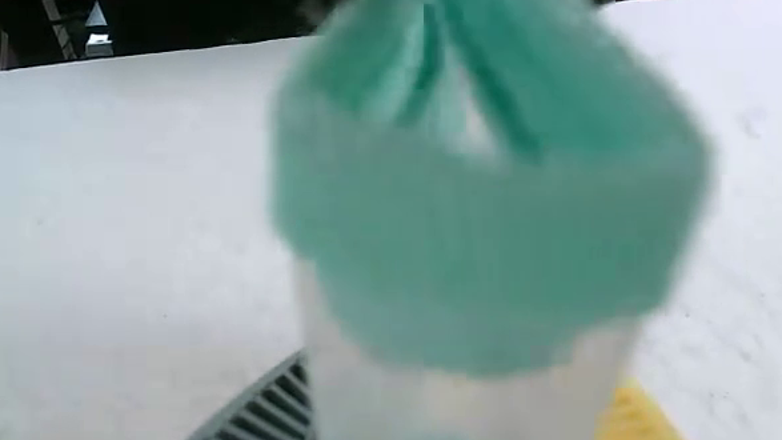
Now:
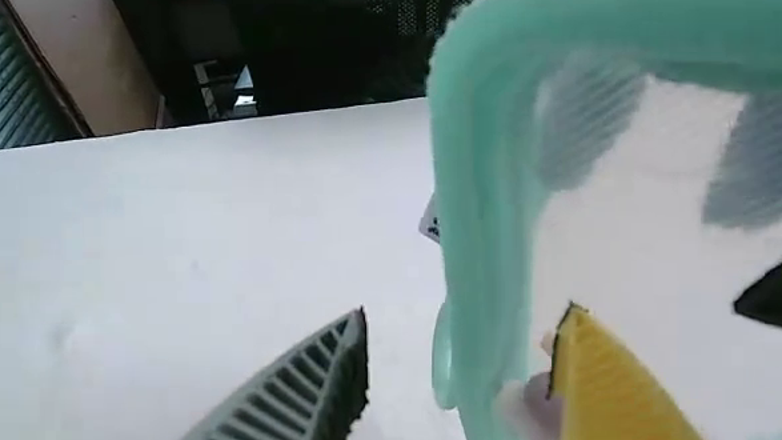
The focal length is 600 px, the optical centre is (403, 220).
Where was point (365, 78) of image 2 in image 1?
[237, 17]
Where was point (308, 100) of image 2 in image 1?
[174, 41]
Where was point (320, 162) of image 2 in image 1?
[188, 108]
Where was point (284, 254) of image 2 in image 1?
[151, 207]
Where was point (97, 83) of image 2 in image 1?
out of view
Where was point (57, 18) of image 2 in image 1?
out of view
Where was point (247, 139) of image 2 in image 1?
[103, 83]
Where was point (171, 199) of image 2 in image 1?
[17, 150]
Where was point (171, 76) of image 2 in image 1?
[15, 11]
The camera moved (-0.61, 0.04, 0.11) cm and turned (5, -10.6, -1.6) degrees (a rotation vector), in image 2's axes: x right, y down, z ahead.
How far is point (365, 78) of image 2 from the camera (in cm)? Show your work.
Match in image 1: (237, 17)
Lens distortion: small
With the camera's turn undone = (237, 17) rotated by (-5, 10.6, 1.6) degrees = (359, 77)
Parallax in x = 359 - 365 = -6 px, too small to triangulate
Depth by eye ~ 62.4 cm
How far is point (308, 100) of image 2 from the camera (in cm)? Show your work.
Match in image 1: (174, 41)
Lens distortion: small
With the camera's turn undone = (174, 41) rotated by (-5, 10.6, 1.6) degrees = (301, 100)
Parallax in x = 301 - 308 = -7 px, too small to triangulate
Depth by eye ~ 65.0 cm
